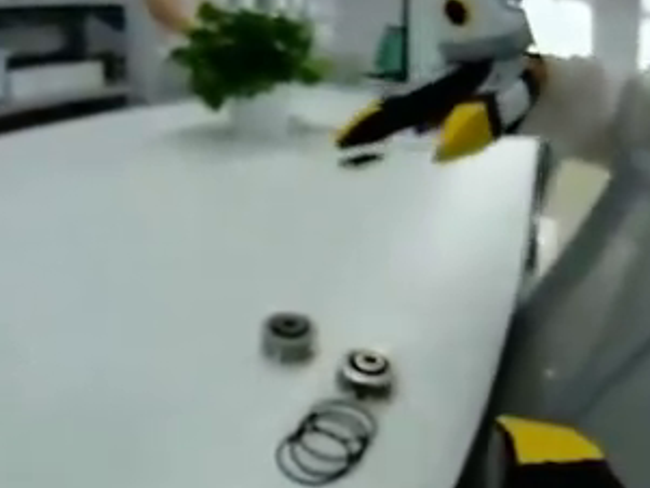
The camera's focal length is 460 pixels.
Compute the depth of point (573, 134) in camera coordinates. The depth is 34.7 centimetres.
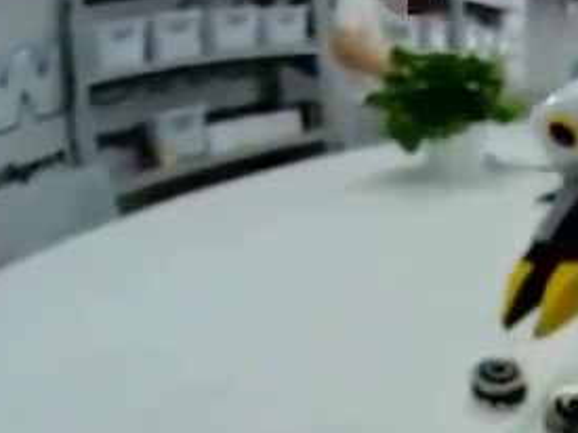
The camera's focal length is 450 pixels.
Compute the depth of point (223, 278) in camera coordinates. The depth is 60.3 centimetres.
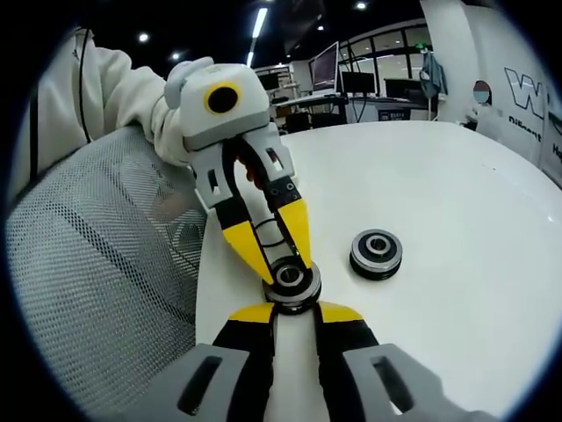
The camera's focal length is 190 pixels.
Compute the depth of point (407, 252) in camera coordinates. The depth is 14.1 centimetres.
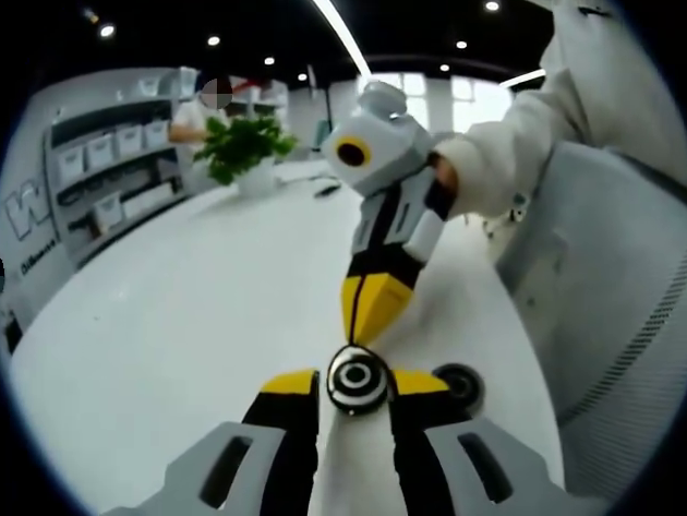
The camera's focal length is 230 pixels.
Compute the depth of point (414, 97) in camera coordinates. The depth is 389.2 centimetres.
